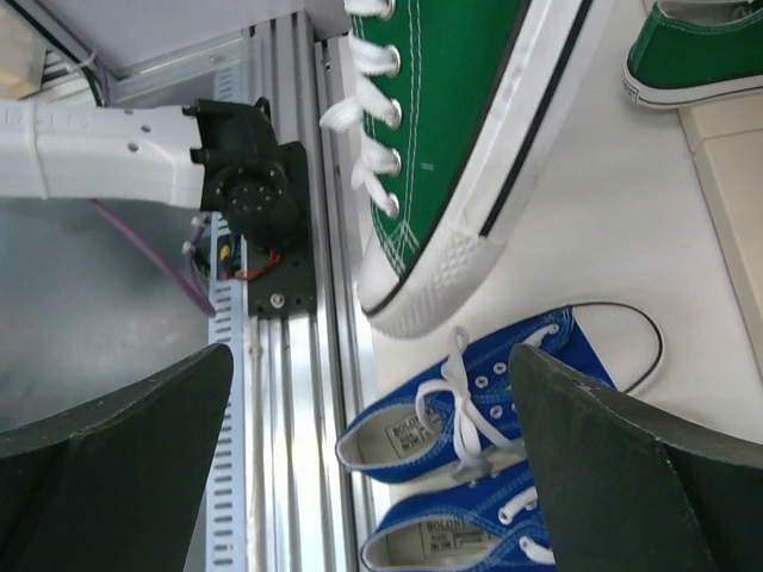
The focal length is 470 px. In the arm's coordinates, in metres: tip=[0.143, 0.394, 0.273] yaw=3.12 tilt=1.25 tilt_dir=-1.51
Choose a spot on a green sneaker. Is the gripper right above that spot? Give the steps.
Green sneaker: at (698, 48)
Spot straight below the gripper: (439, 416)
Gap right in the picture ≈ 0.209 m
Gap up in the picture ≈ 0.263 m
Picture right, in the arm's axes = (cos(yaw), sin(yaw)) = (cos(3.12), sin(3.12)) = (-1.000, 0.022)
Picture up, in the arm's axes = (-sin(yaw), cos(yaw)) = (-0.022, -1.000)
Move = gap right · picture right + gap up · picture up = 0.209 · (-1.000, 0.022) + 0.263 · (-0.022, -1.000) = (-0.215, -0.258) m
New position = tip + move = (0.143, 0.394) + (-0.215, -0.258) = (-0.072, 0.136) m
Distance to move = √((-0.215)² + (-0.258)²) = 0.336 m
Lined up (within 0.02 m)? 0.336 ≥ 0.02, so no
